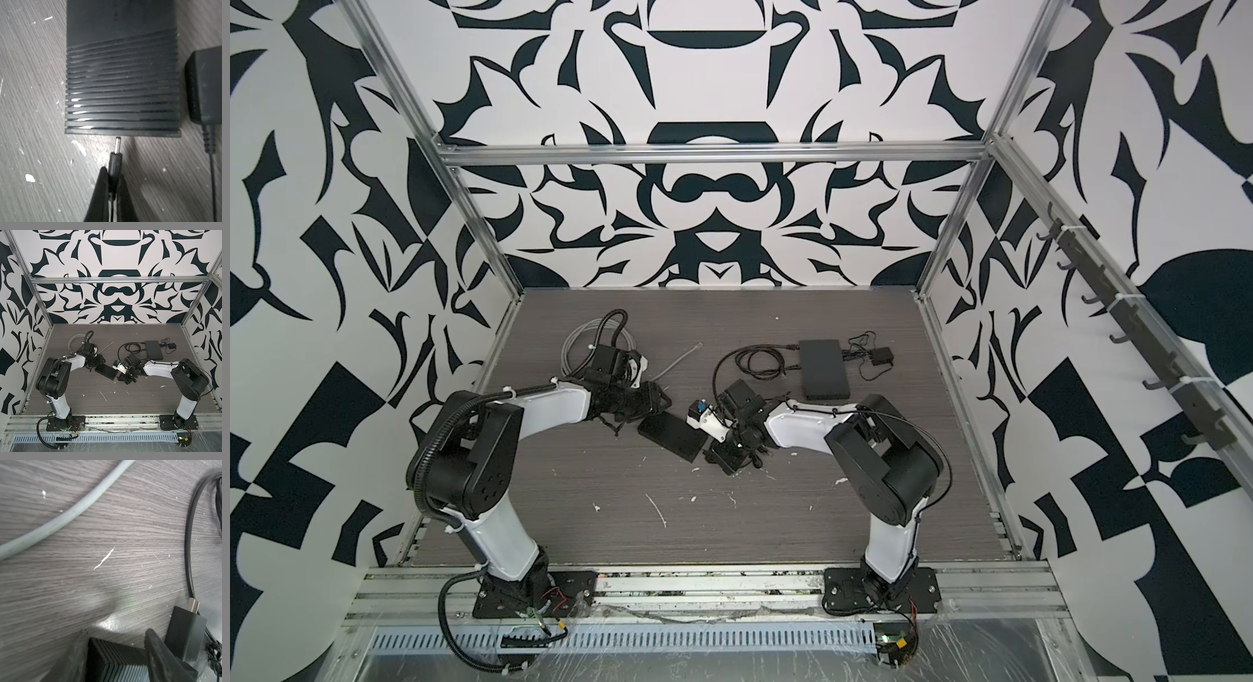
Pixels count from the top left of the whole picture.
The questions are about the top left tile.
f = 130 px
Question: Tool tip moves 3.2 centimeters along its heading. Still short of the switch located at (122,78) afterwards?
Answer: no

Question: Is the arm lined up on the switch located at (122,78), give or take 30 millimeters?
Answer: no

